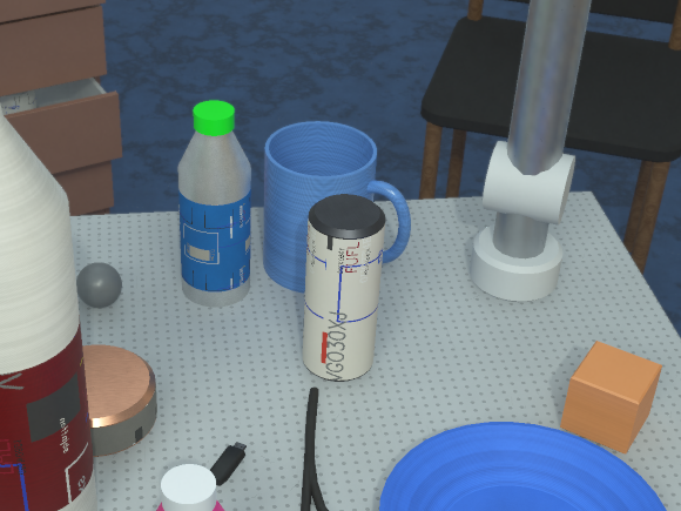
need distance the spot at pixel 141,478 to the bottle @ 215,210
[mm] Answer: ~212 mm
Need to know if the spot at pixel 76,253 is further from the camera than the spot at pixel 369,213. Answer yes or no. Answer: yes
Give the 3D distance separating the plug @ 228,463 and the spot at pixel 520,142. [mm] Answer: Around 326 mm, point to point.
Is it the spot at pixel 490,147 or the spot at pixel 38,232 that's farther from the camera? Answer: My answer is the spot at pixel 490,147.
Depth to the plug @ 228,463, please. [mm] Answer: Roughly 811 mm.
how far between the spot at pixel 76,253 and the spot at pixel 532,321
[mm] Answer: Around 376 mm, point to point.
Tell me the distance from the viewpoint to the bottle @ 215,210. [mm] Answer: 908 mm, roughly.
